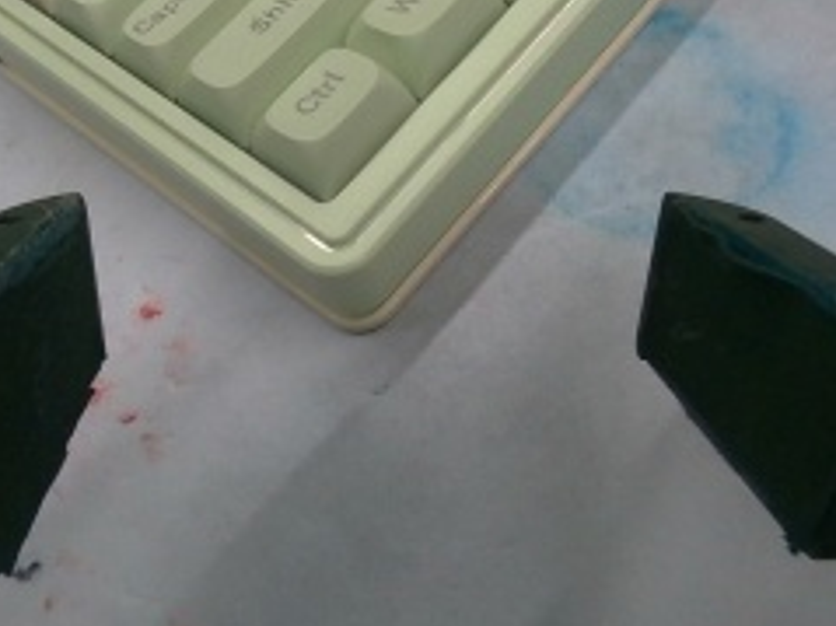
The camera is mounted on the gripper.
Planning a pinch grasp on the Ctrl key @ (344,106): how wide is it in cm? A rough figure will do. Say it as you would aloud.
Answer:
two centimetres
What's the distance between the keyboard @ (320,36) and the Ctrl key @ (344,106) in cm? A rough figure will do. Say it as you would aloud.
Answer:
two centimetres
